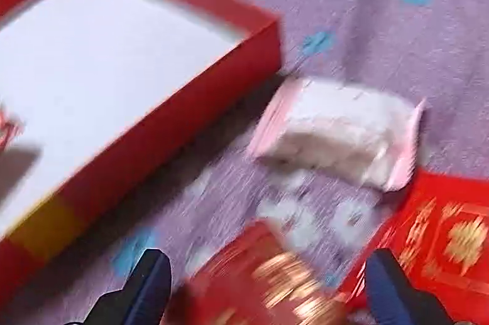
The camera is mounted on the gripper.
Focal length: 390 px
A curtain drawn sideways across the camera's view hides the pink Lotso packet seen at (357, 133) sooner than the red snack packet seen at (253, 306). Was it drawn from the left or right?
Right
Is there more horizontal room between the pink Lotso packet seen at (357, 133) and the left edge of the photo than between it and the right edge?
Yes
